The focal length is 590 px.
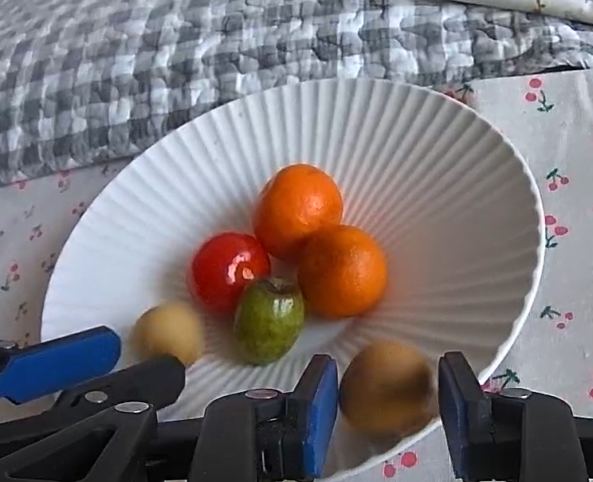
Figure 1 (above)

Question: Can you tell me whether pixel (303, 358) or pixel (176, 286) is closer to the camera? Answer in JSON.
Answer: {"answer": "pixel (303, 358)"}

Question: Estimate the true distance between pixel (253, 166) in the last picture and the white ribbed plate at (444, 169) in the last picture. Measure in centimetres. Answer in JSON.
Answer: {"answer_cm": 10.1}

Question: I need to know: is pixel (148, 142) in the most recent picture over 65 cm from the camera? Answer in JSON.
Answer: {"answer": false}

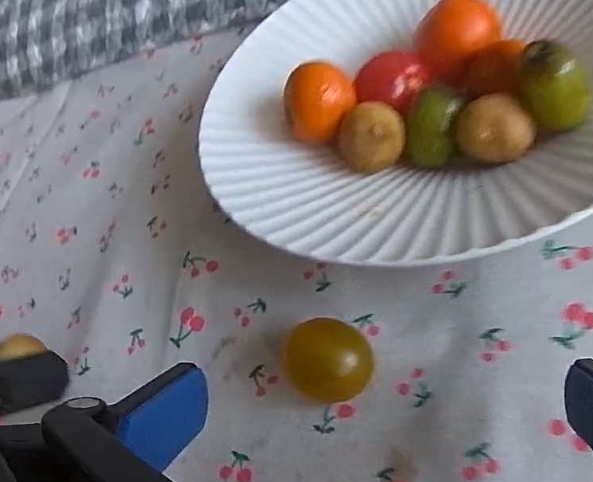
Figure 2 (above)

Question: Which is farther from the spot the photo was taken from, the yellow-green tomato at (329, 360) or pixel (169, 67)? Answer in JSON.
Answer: {"answer": "pixel (169, 67)"}

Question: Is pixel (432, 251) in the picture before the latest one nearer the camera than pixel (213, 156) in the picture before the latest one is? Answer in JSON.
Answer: {"answer": true}

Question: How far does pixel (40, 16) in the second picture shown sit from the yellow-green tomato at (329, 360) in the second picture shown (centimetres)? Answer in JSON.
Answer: {"answer_cm": 42.2}

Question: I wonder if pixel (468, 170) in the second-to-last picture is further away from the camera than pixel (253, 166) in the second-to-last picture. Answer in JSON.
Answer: {"answer": false}

